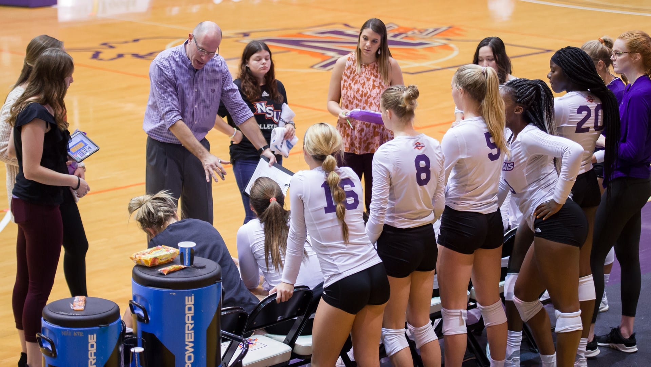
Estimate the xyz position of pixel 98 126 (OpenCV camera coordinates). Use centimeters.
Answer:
(-294, -74, 1892)

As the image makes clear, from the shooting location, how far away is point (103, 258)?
38.6ft

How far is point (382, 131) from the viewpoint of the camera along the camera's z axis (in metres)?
11.0

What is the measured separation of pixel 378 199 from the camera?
23.1ft

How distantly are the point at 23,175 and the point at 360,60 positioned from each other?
366 centimetres

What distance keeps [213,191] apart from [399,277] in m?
8.17

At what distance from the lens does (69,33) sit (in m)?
31.7

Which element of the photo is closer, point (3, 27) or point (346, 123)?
point (346, 123)

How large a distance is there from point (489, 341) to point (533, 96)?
1.37 metres

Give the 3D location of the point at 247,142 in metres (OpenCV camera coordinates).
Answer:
(-0.59, -0.31, 11.02)

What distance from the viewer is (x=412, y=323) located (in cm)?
752

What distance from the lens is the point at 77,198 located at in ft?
28.5

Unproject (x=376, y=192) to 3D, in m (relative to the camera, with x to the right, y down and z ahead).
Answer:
(0.25, 0.04, 7.04)

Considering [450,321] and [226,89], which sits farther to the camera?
[226,89]

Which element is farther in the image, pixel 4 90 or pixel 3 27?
pixel 3 27

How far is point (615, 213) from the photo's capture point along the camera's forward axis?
8.74 meters

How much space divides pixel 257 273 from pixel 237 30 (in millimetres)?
24927

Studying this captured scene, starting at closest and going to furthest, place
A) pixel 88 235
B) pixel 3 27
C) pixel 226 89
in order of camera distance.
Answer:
pixel 226 89
pixel 88 235
pixel 3 27

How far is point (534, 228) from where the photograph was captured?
7.84 m

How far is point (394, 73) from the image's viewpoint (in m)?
11.1

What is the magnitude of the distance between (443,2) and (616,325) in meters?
32.7

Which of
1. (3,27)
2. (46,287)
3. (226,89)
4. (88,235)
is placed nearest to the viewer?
(46,287)

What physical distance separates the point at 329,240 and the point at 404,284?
0.65 metres
